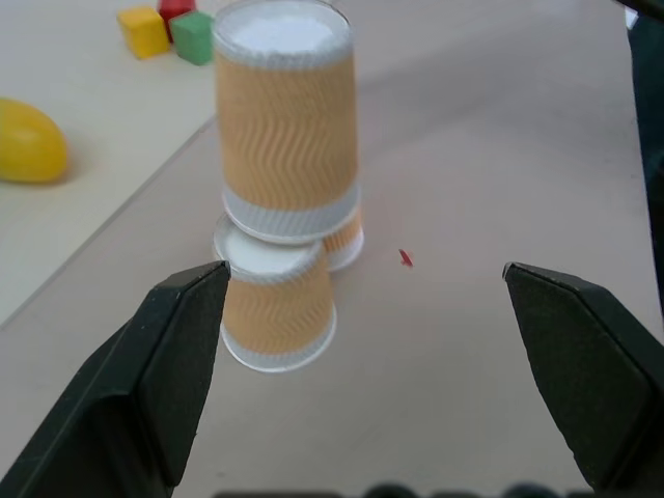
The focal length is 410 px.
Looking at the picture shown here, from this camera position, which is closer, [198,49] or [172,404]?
[172,404]

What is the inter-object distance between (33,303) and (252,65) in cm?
23.5

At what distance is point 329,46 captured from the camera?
0.148 m

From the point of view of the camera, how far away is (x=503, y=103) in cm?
42.5

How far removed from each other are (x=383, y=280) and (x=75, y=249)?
0.226 m

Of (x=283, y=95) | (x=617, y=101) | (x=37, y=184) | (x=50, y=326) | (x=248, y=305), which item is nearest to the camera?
(x=283, y=95)

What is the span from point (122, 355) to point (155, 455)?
0.017 meters

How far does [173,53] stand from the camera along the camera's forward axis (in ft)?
1.562

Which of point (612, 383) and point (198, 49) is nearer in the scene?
point (612, 383)

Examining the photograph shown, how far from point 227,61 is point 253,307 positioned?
10.8cm

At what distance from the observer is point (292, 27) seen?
0.155 metres

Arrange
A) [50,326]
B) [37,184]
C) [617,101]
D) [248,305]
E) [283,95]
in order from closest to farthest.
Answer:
[283,95], [248,305], [50,326], [37,184], [617,101]

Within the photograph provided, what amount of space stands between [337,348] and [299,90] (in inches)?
6.24

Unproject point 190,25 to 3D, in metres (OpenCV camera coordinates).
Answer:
(-0.152, -0.244, 0.435)

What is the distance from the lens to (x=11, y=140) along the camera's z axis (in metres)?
0.304

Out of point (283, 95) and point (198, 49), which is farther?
point (198, 49)

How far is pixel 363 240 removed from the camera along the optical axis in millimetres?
307

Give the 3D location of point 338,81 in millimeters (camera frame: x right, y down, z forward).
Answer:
(3, -65, 155)

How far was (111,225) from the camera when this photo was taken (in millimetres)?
313

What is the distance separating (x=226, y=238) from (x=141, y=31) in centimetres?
37.8

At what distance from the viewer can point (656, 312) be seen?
0.887 ft

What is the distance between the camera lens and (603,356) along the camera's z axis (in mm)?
68

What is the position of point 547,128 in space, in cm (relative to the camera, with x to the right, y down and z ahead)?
(21.3, -12.2, 40.1)
